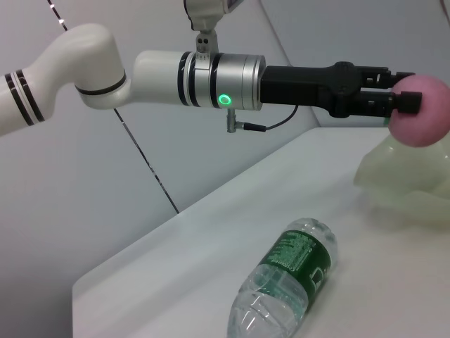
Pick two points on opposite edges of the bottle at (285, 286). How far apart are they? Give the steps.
True size ≈ 5.9 cm
Endpoints: (255, 269), (312, 301)
Size in the image = √((312 − 255)² + (301 − 269)²) = 65 px
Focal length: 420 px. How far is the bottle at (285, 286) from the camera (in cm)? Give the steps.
Depth = focal length × true size / size in the image = 420 × 5.9 / 65 = 38.1 cm
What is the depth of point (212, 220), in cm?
74.2
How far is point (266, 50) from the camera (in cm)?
89.7
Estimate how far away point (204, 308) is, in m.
0.50
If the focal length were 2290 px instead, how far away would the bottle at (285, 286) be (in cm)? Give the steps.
Depth = focal length × true size / size in the image = 2290 × 5.9 / 65 = 207.9 cm
